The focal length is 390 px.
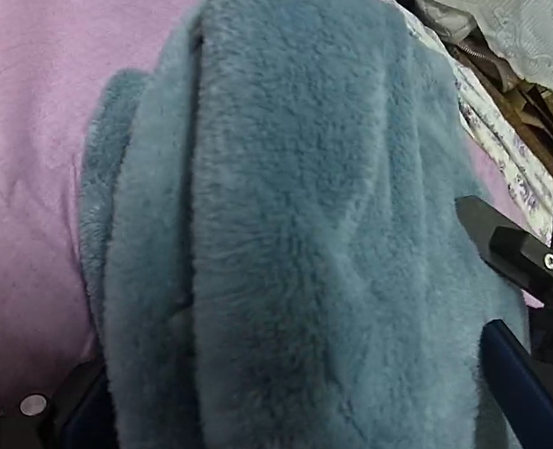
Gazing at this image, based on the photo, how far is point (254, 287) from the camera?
0.07 metres

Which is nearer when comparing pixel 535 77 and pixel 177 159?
pixel 177 159

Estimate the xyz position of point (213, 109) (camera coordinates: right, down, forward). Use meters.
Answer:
(-0.013, -0.023, 0.073)

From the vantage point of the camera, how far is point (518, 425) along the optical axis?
0.07 meters

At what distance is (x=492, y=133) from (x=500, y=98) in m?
0.25

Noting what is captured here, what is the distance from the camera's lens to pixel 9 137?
0.10 metres

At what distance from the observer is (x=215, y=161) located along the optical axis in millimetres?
71

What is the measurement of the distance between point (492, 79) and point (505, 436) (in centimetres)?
66.3

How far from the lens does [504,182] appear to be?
38.1 centimetres

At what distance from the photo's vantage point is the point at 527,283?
0.11m

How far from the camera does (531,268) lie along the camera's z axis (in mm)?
105

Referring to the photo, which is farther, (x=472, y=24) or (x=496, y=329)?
(x=472, y=24)

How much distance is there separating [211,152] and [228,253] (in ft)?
0.06

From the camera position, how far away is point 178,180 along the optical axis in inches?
2.91

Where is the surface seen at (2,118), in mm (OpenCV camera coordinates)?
(-91, -34, 99)

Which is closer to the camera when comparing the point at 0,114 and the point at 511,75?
the point at 0,114

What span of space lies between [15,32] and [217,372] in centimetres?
14.8

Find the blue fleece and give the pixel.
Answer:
[297,207]
